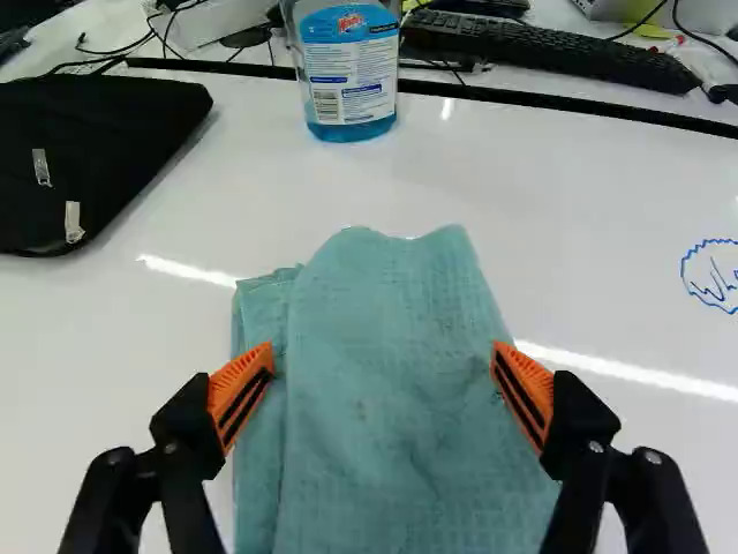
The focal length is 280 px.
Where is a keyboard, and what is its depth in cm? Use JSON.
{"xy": [446, 35], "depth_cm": 40.4}
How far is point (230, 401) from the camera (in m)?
0.128
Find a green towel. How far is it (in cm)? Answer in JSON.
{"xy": [383, 447], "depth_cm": 15.2}
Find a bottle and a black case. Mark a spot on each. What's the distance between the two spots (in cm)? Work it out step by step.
Bottle: pixel (344, 40), depth ≈ 24.9 cm
Black case: pixel (96, 133), depth ≈ 26.4 cm
Gap across the image ≈ 26.0 cm
Depth gap = 26.4 − 24.9 = 1.5 cm
Total distance = √(gap across the image² + depth gap²) = √(26.0² + 1.5²) = 26.0 cm
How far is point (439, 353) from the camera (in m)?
0.181
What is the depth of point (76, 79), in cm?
31.6
